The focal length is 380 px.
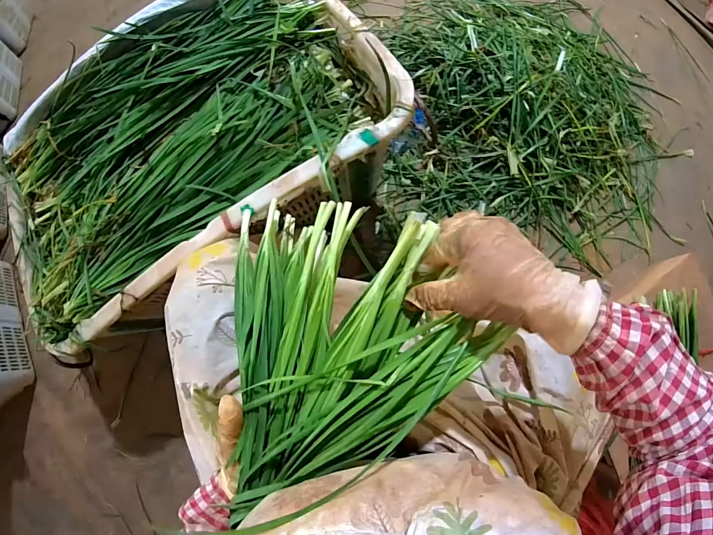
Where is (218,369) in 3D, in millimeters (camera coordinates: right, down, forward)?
(-140, 100, 356)

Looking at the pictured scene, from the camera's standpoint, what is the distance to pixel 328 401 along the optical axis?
285 mm

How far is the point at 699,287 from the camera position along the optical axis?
1.599 feet

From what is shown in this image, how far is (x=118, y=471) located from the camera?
74.8cm

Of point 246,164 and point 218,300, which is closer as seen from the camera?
point 218,300

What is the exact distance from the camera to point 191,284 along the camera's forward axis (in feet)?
1.204

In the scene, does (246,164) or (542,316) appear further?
(246,164)

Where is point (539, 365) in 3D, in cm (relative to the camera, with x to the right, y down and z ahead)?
(20.6, 10.7, 38.4)

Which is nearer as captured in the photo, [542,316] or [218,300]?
[542,316]

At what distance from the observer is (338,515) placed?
20.7 cm

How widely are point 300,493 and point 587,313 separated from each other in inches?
9.40

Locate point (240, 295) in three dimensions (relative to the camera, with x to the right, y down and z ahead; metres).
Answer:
(-0.107, 0.025, 0.341)

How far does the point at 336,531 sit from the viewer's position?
194 mm

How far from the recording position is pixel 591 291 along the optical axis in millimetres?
220

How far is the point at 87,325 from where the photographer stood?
17.49 inches

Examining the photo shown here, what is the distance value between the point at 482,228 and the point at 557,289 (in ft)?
0.230

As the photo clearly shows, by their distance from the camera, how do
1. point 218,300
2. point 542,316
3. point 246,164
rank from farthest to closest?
point 246,164 > point 218,300 > point 542,316

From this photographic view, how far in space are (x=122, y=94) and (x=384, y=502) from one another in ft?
2.216

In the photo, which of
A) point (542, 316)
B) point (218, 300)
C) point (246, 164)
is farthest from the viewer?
point (246, 164)

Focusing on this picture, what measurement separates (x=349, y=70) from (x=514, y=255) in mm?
448

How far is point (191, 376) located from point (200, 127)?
1.244 ft

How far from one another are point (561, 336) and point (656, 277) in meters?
0.511

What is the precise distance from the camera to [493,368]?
0.445 metres
